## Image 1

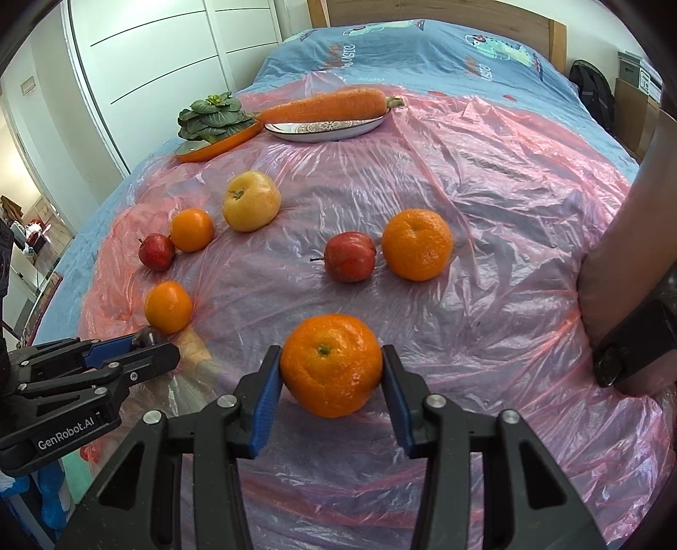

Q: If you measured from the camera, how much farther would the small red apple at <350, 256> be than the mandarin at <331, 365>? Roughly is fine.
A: 0.06 meters
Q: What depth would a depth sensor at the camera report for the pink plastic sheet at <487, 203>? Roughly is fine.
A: 0.17 meters
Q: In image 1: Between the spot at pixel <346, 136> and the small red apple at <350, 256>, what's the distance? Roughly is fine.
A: 0.22 meters
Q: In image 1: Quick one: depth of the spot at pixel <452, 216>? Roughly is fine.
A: 0.17 meters
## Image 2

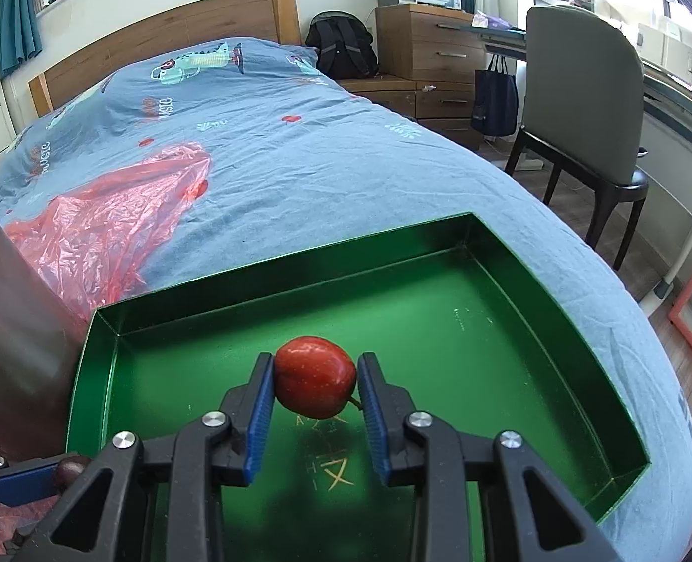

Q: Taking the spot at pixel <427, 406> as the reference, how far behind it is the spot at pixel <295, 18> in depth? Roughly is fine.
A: 0.97 meters
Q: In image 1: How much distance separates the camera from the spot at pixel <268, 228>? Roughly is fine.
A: 0.20 meters
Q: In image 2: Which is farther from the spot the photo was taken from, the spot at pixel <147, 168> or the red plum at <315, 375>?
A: The spot at pixel <147, 168>
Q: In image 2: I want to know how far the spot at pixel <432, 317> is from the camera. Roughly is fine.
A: 0.19 meters
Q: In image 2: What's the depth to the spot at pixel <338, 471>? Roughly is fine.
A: 0.13 meters
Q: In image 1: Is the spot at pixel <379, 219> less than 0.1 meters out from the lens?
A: No
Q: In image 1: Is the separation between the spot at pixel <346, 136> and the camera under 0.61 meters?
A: Yes
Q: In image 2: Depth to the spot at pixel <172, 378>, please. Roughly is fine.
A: 0.17 meters
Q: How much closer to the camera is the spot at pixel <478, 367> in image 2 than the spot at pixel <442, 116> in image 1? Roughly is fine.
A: 0.13 meters
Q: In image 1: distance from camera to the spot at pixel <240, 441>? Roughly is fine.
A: 0.06 meters
